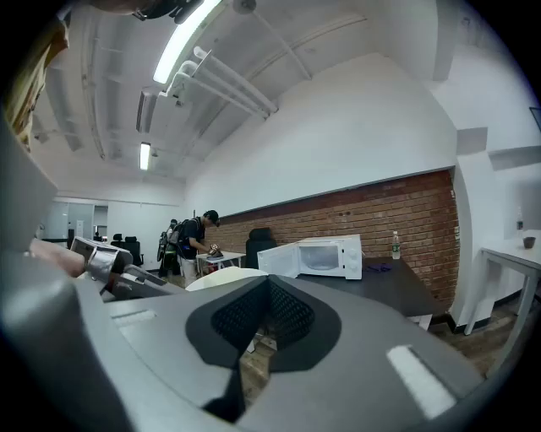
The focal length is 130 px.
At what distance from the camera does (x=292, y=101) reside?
4.567 ft

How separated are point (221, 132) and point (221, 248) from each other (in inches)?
95.58

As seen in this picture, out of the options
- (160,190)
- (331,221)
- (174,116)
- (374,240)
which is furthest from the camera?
(160,190)

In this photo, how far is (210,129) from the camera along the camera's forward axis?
2.140 metres

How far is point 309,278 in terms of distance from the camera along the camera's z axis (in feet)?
2.655

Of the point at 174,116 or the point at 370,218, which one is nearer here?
the point at 370,218

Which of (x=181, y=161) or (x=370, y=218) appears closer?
(x=370, y=218)

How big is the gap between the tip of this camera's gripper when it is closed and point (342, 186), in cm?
118.6

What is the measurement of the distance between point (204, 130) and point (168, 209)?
3132mm

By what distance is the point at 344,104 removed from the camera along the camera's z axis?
982mm

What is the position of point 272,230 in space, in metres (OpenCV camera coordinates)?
(0.026, 0.224, 1.706)

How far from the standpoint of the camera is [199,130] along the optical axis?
2166mm

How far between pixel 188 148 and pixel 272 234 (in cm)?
289.8

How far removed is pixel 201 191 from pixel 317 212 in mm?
2926

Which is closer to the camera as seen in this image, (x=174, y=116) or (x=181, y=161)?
(x=174, y=116)

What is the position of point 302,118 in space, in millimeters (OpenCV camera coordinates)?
(379, -1155, 1305)

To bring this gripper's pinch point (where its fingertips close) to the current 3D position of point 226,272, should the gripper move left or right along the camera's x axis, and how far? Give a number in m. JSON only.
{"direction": "left", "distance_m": 0.060}

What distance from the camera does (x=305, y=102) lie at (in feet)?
4.166

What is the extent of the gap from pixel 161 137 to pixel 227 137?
4.386 ft

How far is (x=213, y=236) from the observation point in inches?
110.25

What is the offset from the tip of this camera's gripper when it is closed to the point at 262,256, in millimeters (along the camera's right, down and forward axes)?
(-37, 178, 561)

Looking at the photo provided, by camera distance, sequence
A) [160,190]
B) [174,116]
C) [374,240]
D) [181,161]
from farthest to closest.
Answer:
[160,190], [181,161], [174,116], [374,240]

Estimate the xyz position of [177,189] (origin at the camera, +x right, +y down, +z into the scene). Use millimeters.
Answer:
(-3355, -898, 3993)

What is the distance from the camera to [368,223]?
100.4 cm

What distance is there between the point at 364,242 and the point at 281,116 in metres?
1.831

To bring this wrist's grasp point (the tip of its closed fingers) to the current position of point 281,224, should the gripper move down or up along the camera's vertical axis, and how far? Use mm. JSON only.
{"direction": "down", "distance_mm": 73}

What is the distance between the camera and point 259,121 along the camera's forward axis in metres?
1.784
